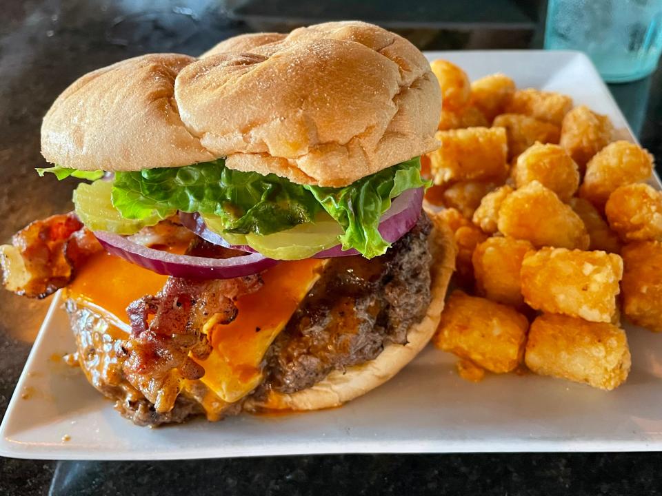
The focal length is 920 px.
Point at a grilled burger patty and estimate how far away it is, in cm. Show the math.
Location: (303, 342)
Endpoints: (96, 386), (427, 290)
Size in the image = √((427 − 96)² + (386 − 290)²) = 345 px
True size ≈ 10.0 cm
Depth = focal length × true size ÷ size in the image = 920 × 10.0 ÷ 345 = 26.7 cm
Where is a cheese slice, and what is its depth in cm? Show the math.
Location: (224, 339)
Endpoints: (67, 289), (282, 328)
Size in the image = √((282 − 67)² + (328 − 289)²) = 219 px
True size ≈ 6.3 cm
Depth = focal length × true size ÷ size in the image = 920 × 6.3 ÷ 219 = 26.5 cm
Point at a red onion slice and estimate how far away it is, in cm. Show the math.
Location: (388, 224)
Endpoints: (183, 224), (419, 216)
Size in the image = √((419 − 183)² + (224 − 216)²) = 236 px
True size ≈ 6.8 cm
Depth = focal length × true size ÷ size in the image = 920 × 6.8 ÷ 236 = 26.5 cm
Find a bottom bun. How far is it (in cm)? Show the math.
Location: (390, 355)
Endpoints: (243, 408), (454, 268)
Size in the image = √((454 − 243)² + (408 − 268)²) = 253 px
True size ≈ 7.6 cm
Depth = focal length × true size ÷ size in the image = 920 × 7.6 ÷ 253 = 27.6 cm
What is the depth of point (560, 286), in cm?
27.6
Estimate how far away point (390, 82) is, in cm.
24.1
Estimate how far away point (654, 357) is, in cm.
28.0
